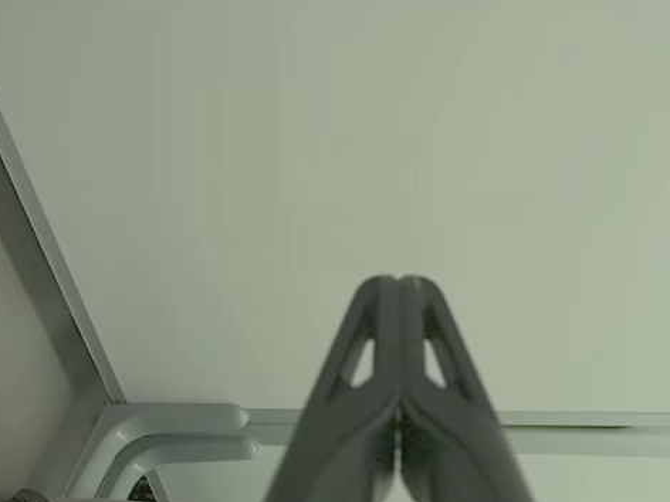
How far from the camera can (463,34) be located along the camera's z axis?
2.031ft

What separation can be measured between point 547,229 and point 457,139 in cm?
13.4

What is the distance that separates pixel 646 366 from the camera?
2.564ft

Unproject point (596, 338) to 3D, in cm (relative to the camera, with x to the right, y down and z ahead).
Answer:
(29.9, 9.9, 77.2)

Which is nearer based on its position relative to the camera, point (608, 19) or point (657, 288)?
point (608, 19)

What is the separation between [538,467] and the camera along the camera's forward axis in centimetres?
86.9

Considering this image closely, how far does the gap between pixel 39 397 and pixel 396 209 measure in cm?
45.3

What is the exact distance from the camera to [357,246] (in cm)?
76.2

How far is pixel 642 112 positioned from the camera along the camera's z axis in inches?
24.51

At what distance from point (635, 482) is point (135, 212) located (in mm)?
703

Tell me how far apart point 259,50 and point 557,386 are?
51.1 centimetres

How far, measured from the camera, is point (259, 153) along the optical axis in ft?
2.360

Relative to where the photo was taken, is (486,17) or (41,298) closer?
(486,17)

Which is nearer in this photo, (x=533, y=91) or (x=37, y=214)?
(x=533, y=91)

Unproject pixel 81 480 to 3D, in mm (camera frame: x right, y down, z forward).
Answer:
(-310, 281, 849)

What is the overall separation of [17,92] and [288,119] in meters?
0.272

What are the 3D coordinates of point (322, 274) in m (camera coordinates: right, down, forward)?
(-0.012, 0.027, 0.791)

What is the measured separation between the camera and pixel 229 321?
2.779 ft

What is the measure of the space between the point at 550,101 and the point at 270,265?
1.137ft

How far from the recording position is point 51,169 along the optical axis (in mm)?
764

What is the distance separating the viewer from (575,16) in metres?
0.592
